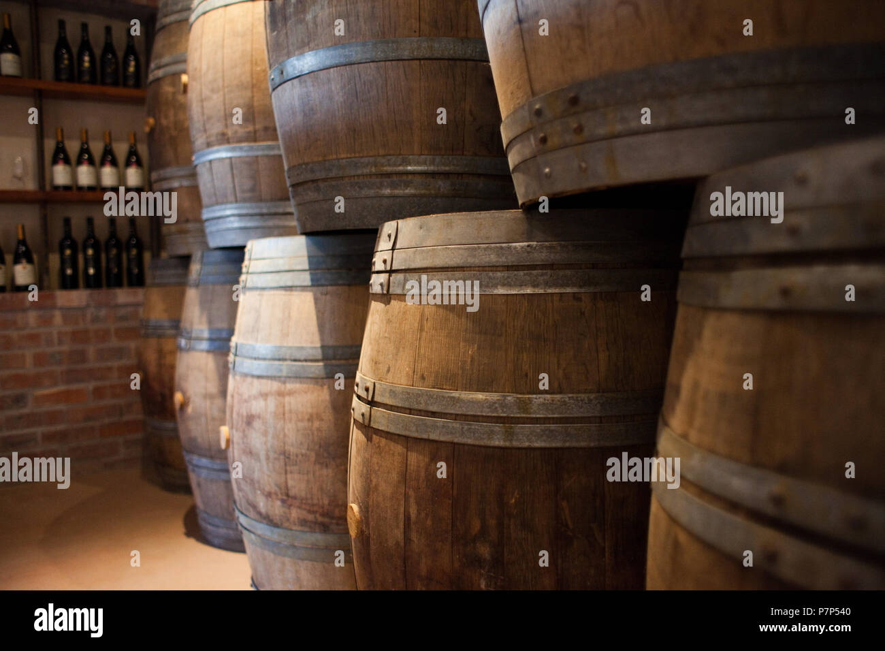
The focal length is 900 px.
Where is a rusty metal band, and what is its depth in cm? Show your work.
Position in the image: (521, 254)
Opposite edges: (372, 259), (677, 249)
Apparent span = √((677 - 372)² + (259 - 249)²) = 305 px
Physical span ≈ 49.0 cm
Distance = focal length × physical span / apparent span = 900 × 49.0 / 305 = 144.6 cm
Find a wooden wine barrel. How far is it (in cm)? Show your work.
Position in the image: (510, 400)
Opposite edges: (448, 586), (574, 212)
Apparent span = √((574 - 448)² + (586 - 212)²) = 395 px
Physical span ≈ 62.9 cm
Distance = focal length × physical span / apparent span = 900 × 62.9 / 395 = 143.3 cm
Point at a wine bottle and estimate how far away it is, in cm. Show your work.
Position in the image: (68, 259)
Opposite edges: (67, 217), (70, 289)
Apparent span = √((70 - 67)² + (289 - 217)²) = 72 px
Physical span ≈ 32.8 cm
Distance = focal length × physical span / apparent span = 900 × 32.8 / 72 = 410.0 cm
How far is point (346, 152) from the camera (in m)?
1.90
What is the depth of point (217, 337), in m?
2.83
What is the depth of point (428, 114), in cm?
183.7
